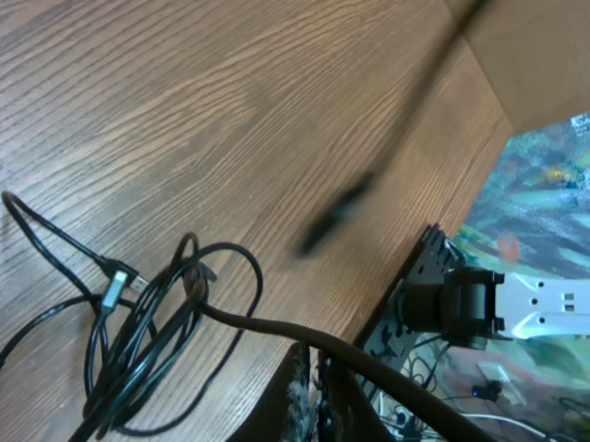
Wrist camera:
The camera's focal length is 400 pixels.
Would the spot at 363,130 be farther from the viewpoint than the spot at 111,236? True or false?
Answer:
true
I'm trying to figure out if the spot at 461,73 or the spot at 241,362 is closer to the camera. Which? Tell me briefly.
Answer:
Closer: the spot at 241,362
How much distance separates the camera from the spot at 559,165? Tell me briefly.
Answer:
That's 0.855 meters.
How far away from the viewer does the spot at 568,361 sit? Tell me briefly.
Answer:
The spot at 568,361 sits about 1.243 meters away.
